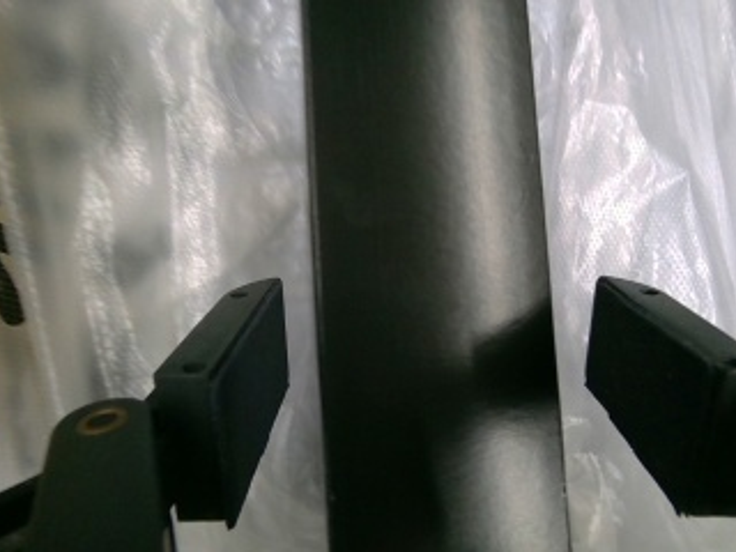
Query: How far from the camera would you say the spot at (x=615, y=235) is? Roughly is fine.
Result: approx. 140 millimetres
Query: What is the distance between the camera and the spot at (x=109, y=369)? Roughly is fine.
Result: approx. 121 millimetres
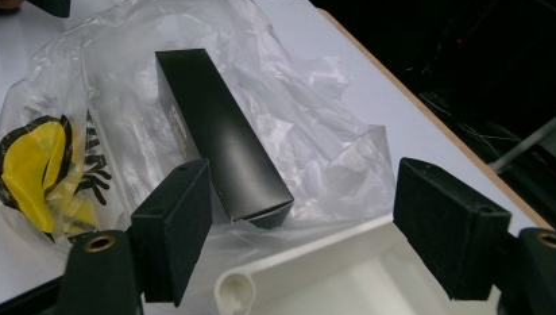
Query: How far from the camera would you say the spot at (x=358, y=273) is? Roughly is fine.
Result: approx. 244 millimetres
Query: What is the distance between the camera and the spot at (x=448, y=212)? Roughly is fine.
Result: approx. 74 millimetres
